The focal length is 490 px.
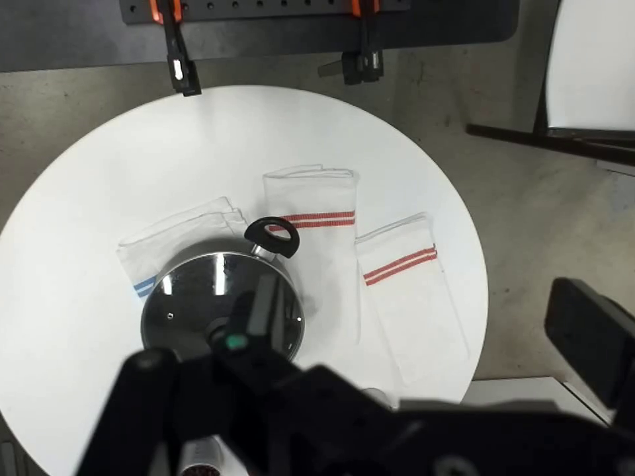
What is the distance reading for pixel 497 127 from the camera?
1.53 metres

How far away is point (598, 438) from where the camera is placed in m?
0.09

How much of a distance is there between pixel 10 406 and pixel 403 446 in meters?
1.00

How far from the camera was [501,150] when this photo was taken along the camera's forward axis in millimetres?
1714

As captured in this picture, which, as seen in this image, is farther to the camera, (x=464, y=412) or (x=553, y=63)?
(x=553, y=63)

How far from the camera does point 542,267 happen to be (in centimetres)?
189.1

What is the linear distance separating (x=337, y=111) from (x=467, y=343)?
529 mm

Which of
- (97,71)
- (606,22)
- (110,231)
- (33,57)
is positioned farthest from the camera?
(97,71)

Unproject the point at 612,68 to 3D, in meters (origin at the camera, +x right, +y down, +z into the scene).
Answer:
(0.708, -0.408, 1.162)

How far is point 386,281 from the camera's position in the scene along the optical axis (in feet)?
2.94

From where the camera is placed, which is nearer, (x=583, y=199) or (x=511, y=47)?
(x=511, y=47)

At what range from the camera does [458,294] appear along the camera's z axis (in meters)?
0.94

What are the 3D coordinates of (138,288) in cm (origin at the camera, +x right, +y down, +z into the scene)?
(-30.7, 8.7, 83.7)

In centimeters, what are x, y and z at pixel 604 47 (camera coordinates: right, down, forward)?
(67.8, -44.9, 114.2)

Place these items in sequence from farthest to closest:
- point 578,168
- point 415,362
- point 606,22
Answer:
point 578,168 > point 606,22 > point 415,362

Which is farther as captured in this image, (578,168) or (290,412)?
(578,168)

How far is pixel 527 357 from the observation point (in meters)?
2.01

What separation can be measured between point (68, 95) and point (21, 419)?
0.97 meters

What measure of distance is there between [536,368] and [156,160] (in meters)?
1.85

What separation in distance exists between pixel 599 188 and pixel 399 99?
869 millimetres

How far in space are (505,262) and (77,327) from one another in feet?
5.00

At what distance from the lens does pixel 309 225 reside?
2.772ft

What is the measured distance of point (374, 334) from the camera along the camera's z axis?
924mm
